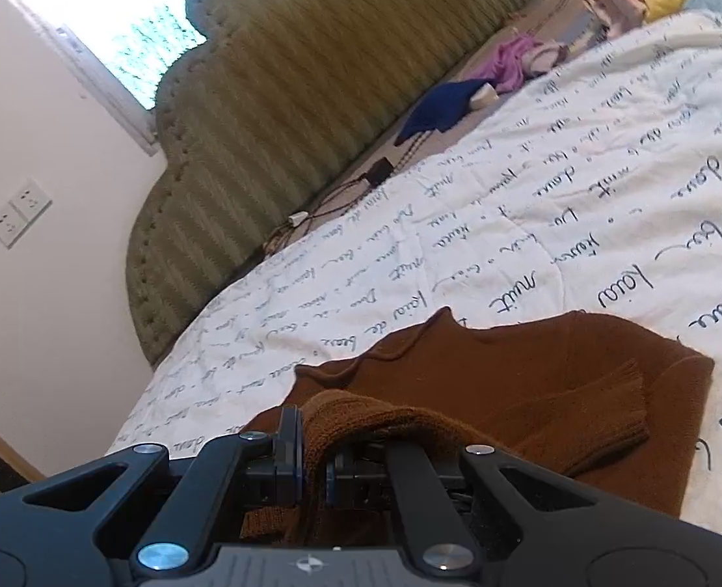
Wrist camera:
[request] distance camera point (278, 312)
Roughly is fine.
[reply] 0.65m
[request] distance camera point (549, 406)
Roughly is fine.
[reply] 0.25m
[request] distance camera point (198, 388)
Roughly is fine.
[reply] 0.61m
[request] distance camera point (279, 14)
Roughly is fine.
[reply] 1.26m
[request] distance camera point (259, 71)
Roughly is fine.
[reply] 1.25m
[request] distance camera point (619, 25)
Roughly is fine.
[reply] 0.72m
